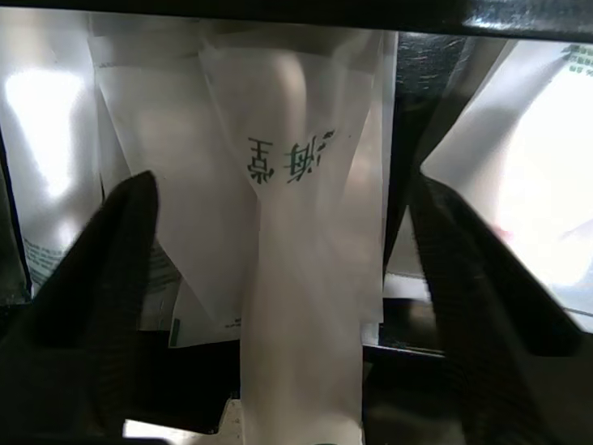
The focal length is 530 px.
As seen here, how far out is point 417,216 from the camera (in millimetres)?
120

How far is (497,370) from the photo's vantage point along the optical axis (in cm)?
8.2

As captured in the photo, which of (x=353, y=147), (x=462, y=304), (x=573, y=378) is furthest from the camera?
(x=353, y=147)

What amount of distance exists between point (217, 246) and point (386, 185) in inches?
1.90

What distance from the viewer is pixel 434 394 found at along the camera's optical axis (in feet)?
0.556

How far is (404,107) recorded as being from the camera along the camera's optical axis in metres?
0.137

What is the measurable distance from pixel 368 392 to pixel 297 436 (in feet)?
0.084

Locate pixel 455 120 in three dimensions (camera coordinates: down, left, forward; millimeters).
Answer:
(-26, -40, 139)

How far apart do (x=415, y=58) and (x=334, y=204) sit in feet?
0.131

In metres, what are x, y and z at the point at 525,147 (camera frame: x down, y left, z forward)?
(-0.019, -0.058, 0.141)

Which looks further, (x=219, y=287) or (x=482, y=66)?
(x=219, y=287)

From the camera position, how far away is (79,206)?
157 millimetres

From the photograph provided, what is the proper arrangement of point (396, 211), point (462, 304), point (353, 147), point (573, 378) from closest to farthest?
1. point (573, 378)
2. point (462, 304)
3. point (353, 147)
4. point (396, 211)

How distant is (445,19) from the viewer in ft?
0.293

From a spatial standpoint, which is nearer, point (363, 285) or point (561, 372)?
point (561, 372)

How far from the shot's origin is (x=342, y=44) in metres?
0.111

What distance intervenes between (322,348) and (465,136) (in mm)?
68

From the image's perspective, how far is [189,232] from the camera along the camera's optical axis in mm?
143

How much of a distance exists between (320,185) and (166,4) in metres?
0.055

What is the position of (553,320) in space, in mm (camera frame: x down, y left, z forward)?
(15, -39, 85)

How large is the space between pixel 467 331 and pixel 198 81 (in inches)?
3.18

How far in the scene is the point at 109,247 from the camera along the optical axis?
0.309ft

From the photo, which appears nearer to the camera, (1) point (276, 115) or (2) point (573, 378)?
(2) point (573, 378)
